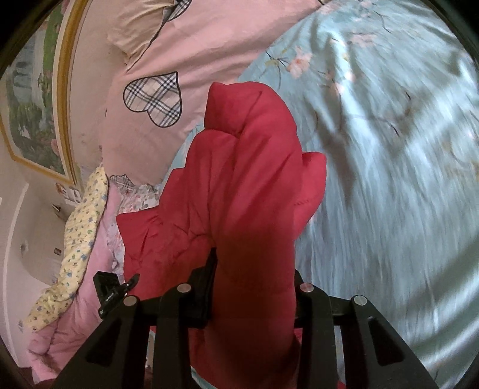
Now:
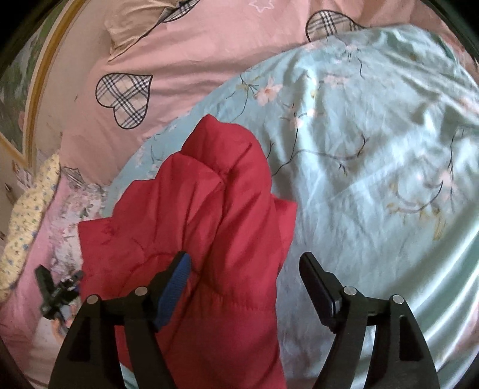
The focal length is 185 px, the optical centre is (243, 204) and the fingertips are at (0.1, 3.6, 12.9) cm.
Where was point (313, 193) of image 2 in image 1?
[369, 161]
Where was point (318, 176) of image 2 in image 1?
[372, 142]
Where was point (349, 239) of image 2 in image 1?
[411, 207]
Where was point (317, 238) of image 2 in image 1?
[380, 209]
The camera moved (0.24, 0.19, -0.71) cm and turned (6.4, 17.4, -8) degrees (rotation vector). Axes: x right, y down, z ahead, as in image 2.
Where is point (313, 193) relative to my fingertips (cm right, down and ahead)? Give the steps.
Same point in image 1: (369, 161)
Lens distortion: too large to triangulate
Depth: about 18.6 cm
Right of the camera: about 7.4 cm
Down from the camera: about -1.2 cm
Offset = (right, down, depth) - fingertips = (7.4, -1.2, 18.6) - (0.1, 3.6, 12.9) = (7.3, -4.8, 5.7) cm
If I closed now, would that point be between the fingertips? no
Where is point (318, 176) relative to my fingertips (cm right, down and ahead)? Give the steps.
Same point in image 1: (372, 142)
Lens distortion: too large to triangulate
Depth: about 19.1 cm
Right of the camera: about 8.4 cm
Down from the camera: about -3.2 cm
Offset = (right, down, depth) - fingertips = (8.4, -3.2, 19.1) - (0.1, 3.6, 12.9) = (8.3, -6.8, 6.2) cm
If I closed now, would that point be between the fingertips? no
